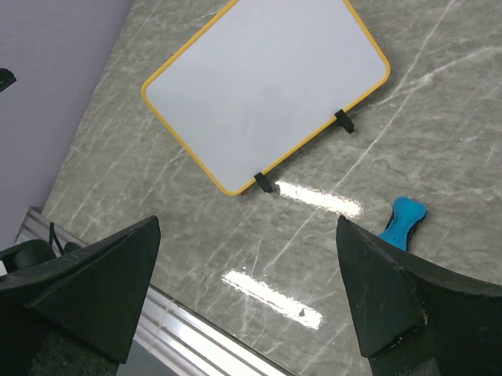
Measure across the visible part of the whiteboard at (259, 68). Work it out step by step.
True span ≈ 20.9 cm
Edges: (217, 14), (311, 136)
Apparent span = √((311 - 217)² + (136 - 14)²) = 154 px
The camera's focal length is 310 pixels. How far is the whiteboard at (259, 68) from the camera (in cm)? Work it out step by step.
Distance = focal length × true span / apparent span = 310 × 20.9 / 154 = 42.1 cm
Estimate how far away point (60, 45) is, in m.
0.711
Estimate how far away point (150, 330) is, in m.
0.511
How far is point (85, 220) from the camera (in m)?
0.663
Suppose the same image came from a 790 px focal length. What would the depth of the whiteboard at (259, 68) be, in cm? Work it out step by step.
Distance = focal length × true span / apparent span = 790 × 20.9 / 154 = 107.2 cm
